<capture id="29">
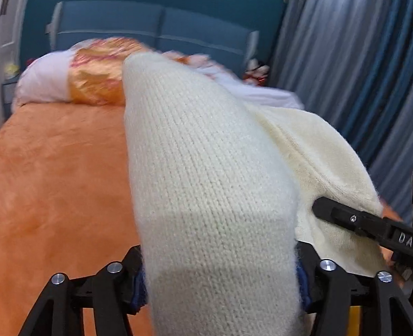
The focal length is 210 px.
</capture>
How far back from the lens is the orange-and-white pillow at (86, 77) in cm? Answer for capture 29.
78.8 centimetres
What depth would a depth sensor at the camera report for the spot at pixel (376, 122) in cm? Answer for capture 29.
116.8 centimetres
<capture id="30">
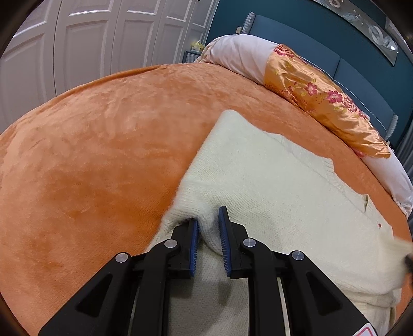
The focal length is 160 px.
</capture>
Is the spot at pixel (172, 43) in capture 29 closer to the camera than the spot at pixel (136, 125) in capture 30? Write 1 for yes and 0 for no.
0
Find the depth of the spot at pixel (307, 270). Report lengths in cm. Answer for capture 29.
7.8 centimetres
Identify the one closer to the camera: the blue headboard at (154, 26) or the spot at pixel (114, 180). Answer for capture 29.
The spot at pixel (114, 180)
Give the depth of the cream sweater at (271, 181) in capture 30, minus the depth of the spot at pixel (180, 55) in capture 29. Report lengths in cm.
-127.9 centimetres
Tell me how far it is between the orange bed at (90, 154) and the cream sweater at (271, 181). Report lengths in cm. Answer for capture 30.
18.0 centimetres
